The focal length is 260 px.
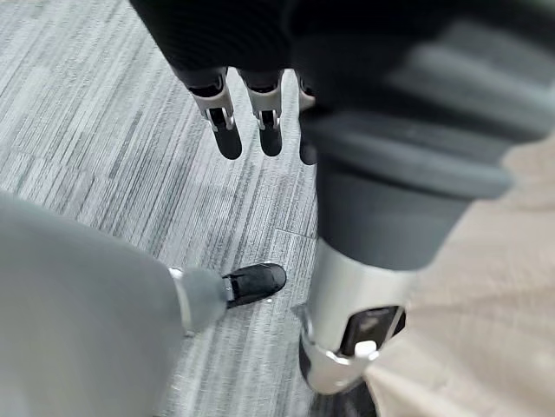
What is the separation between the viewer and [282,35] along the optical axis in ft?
0.208

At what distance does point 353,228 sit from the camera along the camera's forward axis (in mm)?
64

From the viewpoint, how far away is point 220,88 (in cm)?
13.0

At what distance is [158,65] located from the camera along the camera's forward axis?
64.6cm

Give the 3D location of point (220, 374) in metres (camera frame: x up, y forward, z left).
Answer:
(-0.305, 0.506, 0.124)

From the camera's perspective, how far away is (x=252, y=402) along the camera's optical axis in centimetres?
50.8

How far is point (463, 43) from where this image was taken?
1.74 inches

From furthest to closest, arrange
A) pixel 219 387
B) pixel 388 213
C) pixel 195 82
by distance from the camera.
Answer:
pixel 219 387
pixel 195 82
pixel 388 213

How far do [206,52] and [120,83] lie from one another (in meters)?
0.704

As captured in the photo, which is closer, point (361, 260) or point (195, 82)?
point (361, 260)

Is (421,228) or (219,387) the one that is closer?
(421,228)

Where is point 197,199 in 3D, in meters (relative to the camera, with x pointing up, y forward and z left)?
(0.037, 0.569, 0.190)

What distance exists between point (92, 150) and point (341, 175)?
0.687 meters

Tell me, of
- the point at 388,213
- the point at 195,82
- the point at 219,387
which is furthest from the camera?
the point at 219,387

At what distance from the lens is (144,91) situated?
62.2 centimetres

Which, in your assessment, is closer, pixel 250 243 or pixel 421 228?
pixel 421 228

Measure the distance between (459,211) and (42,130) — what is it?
795mm

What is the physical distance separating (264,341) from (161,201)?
0.362 meters

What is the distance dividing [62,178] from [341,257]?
0.695 metres

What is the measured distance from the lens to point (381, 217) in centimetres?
6.1

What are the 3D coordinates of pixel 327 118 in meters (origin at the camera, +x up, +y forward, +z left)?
(0.021, 0.057, -0.009)

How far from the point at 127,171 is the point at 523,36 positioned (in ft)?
2.143

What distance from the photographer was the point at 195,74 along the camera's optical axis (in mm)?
106
